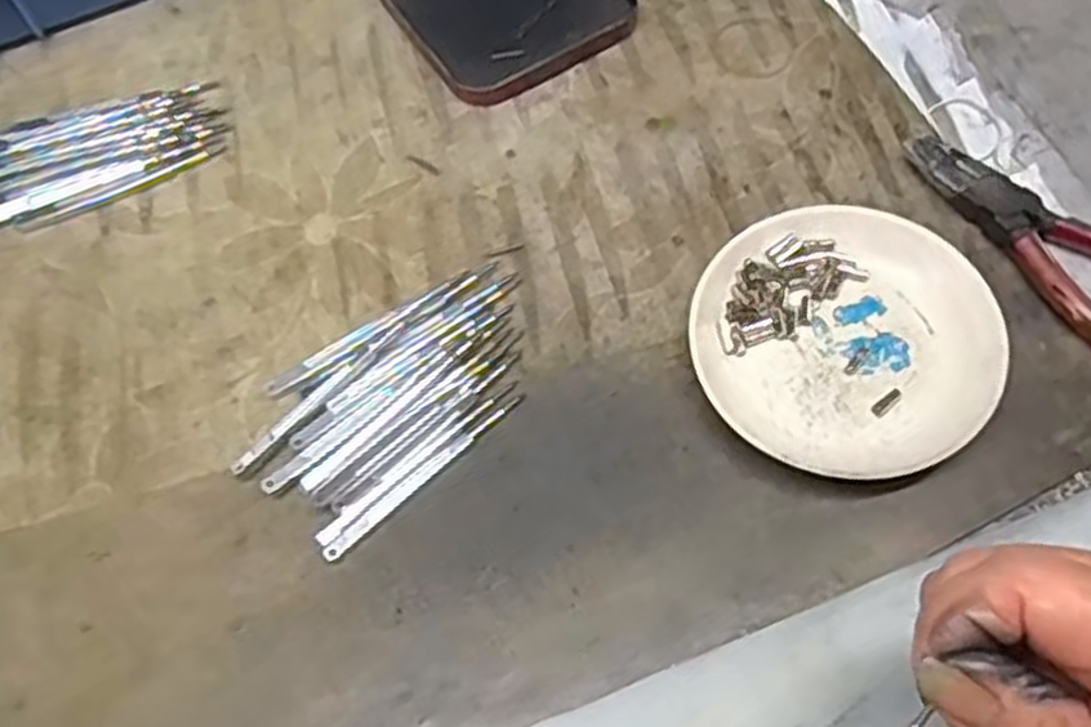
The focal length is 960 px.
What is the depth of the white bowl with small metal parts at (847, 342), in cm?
38.0
